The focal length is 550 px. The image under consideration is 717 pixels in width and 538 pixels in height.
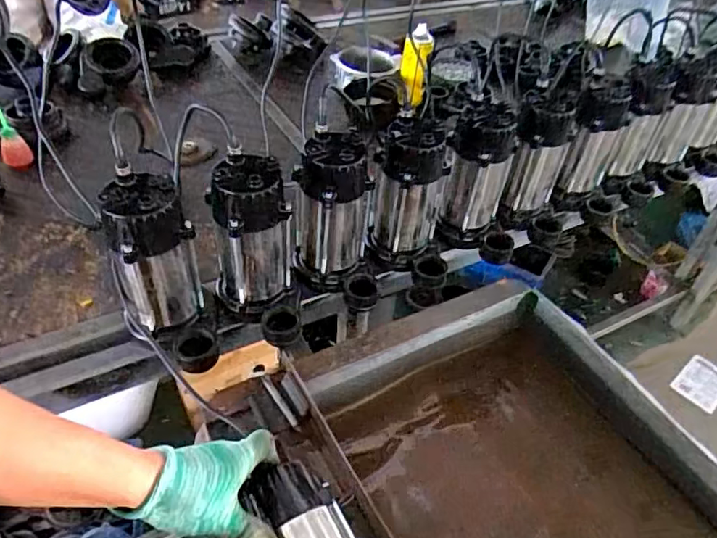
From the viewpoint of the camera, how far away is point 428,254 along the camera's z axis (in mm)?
894

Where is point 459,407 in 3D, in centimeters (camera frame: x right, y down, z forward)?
(16.7, 22.8, 90.6)

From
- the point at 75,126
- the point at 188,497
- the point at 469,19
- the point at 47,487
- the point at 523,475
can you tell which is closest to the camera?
the point at 47,487

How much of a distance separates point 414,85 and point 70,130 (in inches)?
29.53

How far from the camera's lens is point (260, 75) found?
1.451 metres

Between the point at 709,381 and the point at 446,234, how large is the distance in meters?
1.305

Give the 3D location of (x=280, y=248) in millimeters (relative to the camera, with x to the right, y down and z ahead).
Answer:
(-106, -28, 755)

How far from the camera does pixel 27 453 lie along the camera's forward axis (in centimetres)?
40.4

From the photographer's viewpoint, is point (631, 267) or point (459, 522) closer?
point (459, 522)

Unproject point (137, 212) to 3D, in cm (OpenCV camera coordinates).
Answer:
(-24.7, -6.3, 62.4)

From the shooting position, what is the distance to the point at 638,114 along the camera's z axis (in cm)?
101.6

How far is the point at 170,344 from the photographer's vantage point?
0.731 meters

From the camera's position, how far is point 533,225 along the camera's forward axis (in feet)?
3.245

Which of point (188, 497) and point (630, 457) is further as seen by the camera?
point (630, 457)

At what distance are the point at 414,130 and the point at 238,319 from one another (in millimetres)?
370

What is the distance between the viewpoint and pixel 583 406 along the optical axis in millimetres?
821

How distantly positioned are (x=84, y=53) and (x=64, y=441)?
109.7cm

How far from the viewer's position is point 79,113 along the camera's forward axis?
3.797 feet

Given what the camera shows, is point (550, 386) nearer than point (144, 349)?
No

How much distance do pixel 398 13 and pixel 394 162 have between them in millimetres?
1243

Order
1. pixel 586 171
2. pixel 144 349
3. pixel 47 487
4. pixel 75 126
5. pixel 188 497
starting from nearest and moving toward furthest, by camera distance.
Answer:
pixel 47 487 → pixel 188 497 → pixel 144 349 → pixel 586 171 → pixel 75 126

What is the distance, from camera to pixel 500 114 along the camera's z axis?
844 mm

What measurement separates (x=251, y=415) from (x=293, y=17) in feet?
3.781
